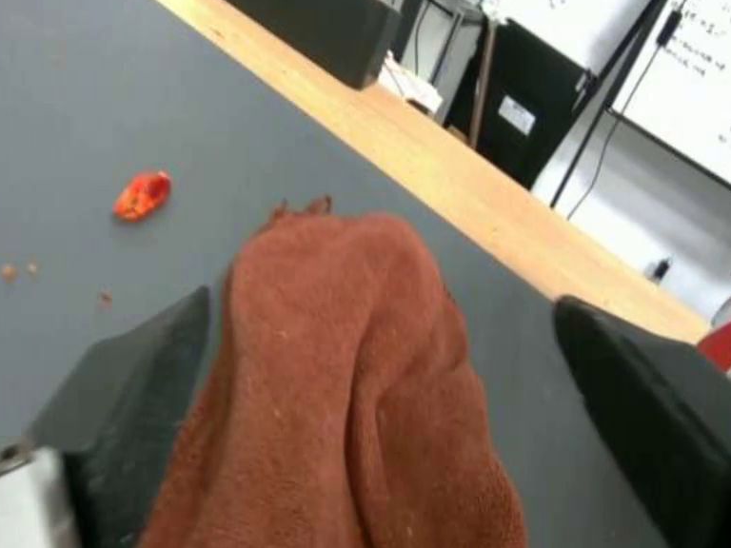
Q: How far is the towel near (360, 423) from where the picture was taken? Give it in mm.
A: 149mm or so.
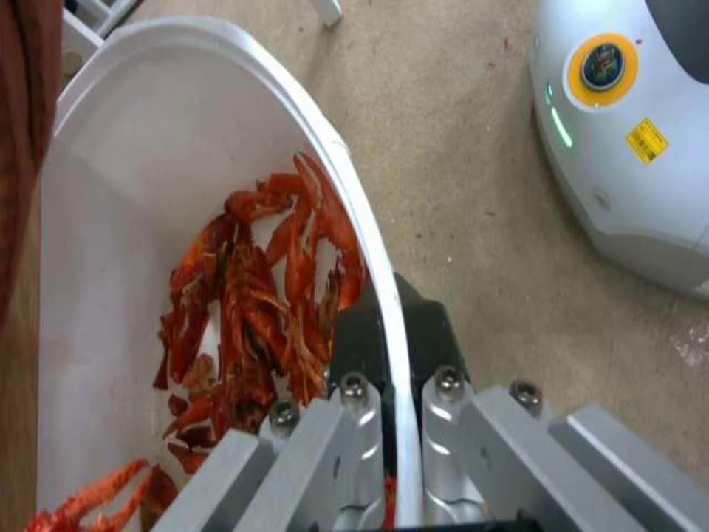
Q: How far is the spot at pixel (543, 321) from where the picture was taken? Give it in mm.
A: 705mm or so.
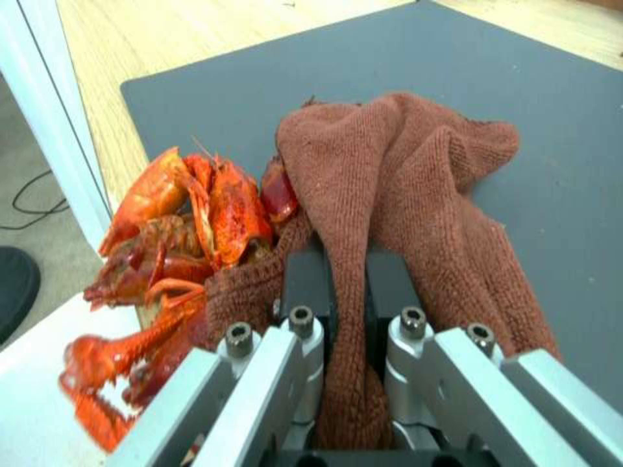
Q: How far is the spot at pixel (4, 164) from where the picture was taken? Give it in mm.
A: 1454mm or so.
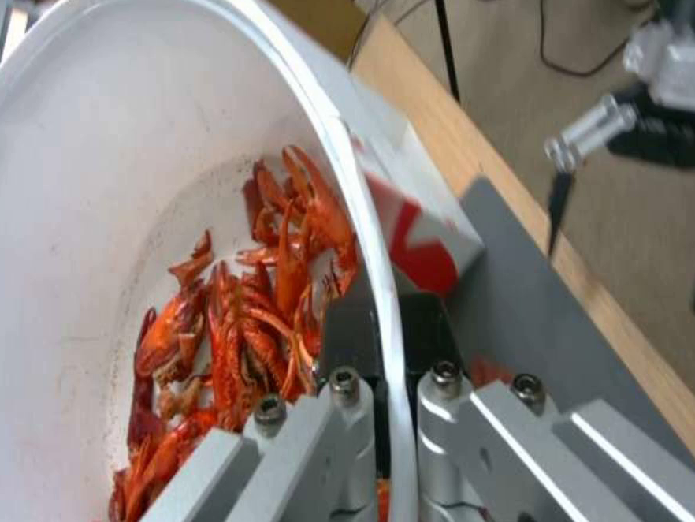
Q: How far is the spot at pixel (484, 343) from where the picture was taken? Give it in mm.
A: 453mm or so.
